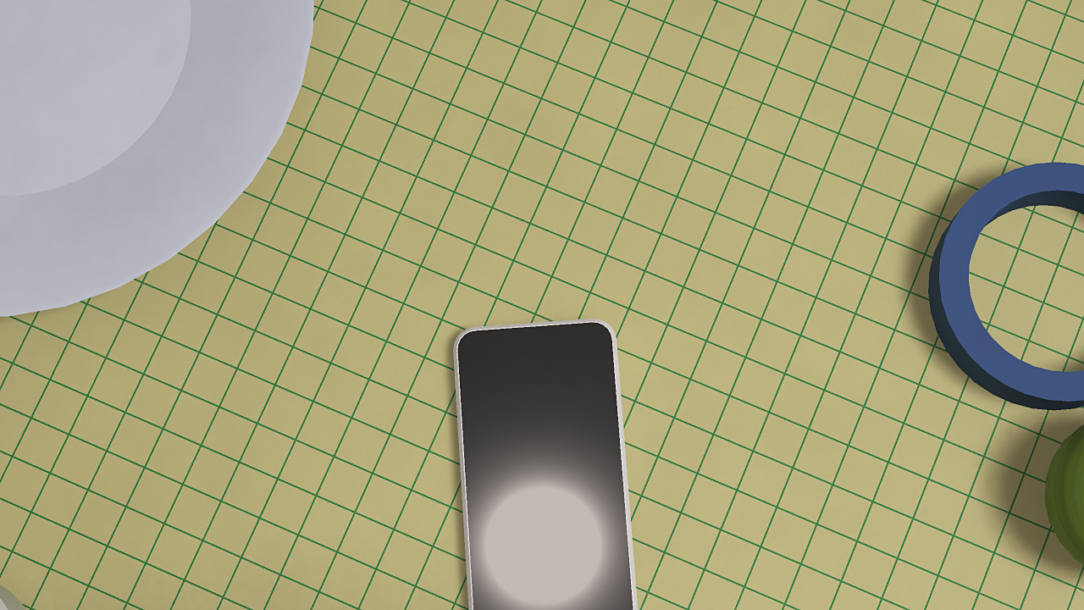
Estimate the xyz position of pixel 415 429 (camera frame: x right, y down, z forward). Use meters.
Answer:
(-0.053, 0.052, 0.773)

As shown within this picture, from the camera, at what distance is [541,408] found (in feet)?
2.512

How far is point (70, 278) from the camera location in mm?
769

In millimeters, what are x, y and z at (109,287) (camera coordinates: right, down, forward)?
(-178, -7, 765)

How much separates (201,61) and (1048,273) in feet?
1.224

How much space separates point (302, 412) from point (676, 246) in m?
0.172

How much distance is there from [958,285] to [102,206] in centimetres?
35.9

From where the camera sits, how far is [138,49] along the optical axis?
31.73 inches

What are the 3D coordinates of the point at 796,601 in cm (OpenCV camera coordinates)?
(10.4, 12.1, 75.6)

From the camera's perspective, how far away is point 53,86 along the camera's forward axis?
803 mm

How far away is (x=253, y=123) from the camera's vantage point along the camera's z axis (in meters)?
0.783

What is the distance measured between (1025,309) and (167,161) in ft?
1.210

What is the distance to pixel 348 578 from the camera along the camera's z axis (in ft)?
2.498

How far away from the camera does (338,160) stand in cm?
79.8

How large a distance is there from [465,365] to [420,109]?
116 millimetres

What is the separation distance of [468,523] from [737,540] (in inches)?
4.35

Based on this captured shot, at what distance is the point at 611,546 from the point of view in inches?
29.67

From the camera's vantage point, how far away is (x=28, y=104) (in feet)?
2.631
